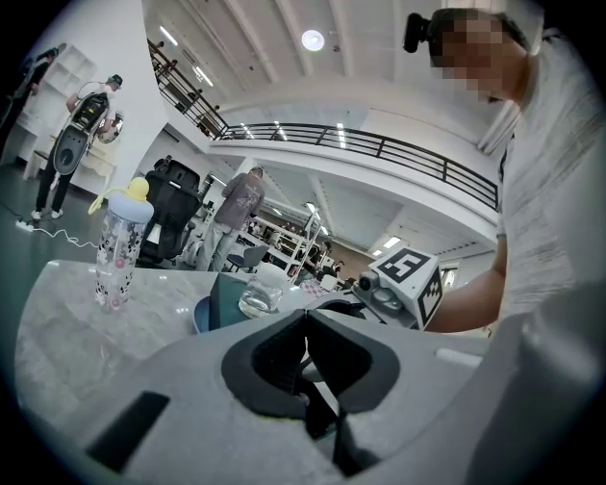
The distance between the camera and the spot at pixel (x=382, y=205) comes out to 2.88 m.
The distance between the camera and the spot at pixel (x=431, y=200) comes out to 1.73 m.
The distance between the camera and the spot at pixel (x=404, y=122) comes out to 2.29 m.
